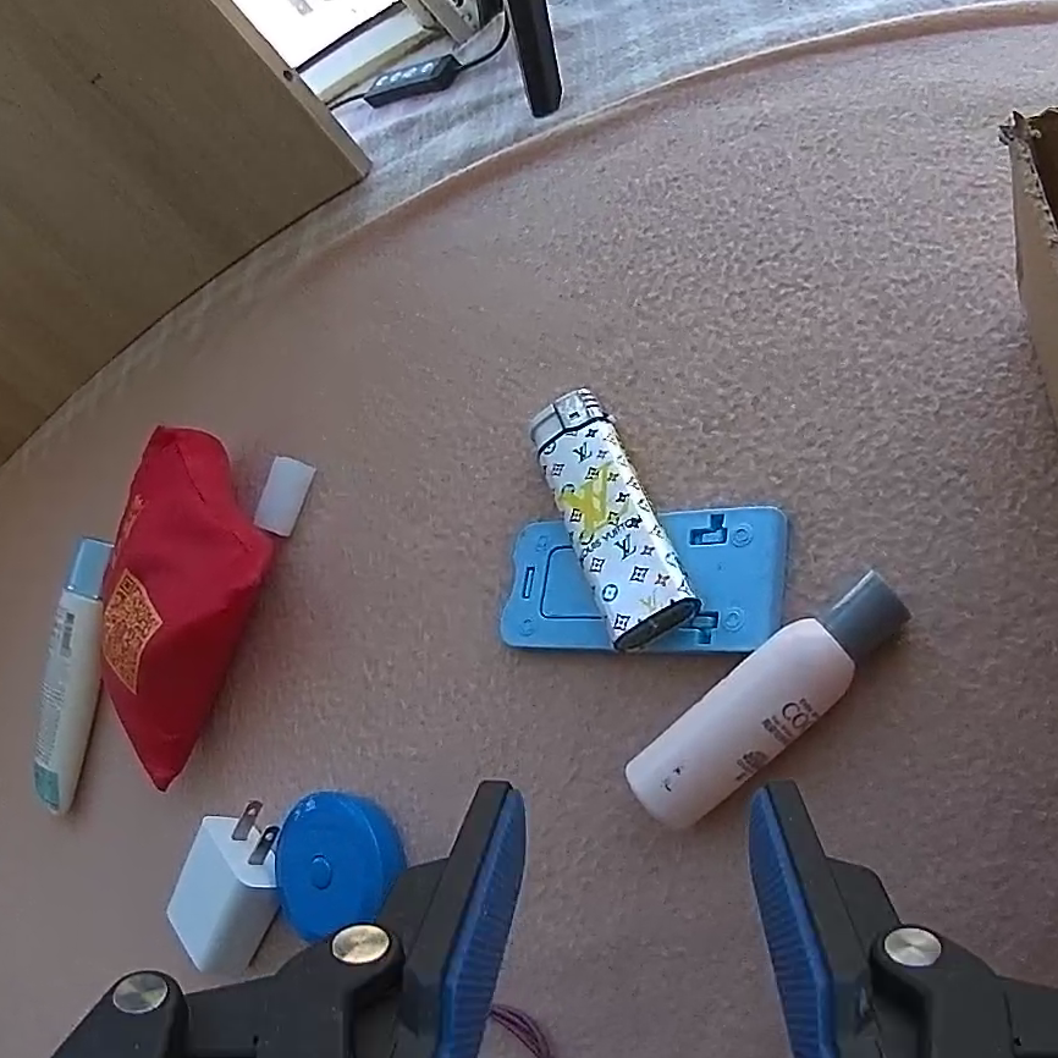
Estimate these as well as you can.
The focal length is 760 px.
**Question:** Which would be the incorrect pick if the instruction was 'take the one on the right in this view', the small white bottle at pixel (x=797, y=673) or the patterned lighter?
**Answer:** the patterned lighter

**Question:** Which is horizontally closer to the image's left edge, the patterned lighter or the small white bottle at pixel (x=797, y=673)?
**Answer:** the patterned lighter

